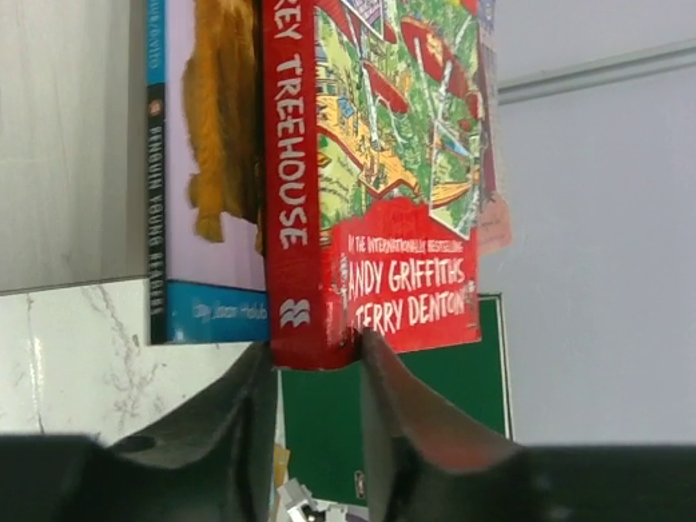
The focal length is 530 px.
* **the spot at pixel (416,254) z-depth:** 179 millimetres
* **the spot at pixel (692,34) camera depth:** 683 millimetres
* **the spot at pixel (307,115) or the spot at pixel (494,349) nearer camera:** the spot at pixel (307,115)
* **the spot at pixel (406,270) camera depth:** 172 millimetres
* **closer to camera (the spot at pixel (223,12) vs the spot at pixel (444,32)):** the spot at pixel (223,12)
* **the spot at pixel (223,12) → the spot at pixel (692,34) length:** 762 millimetres
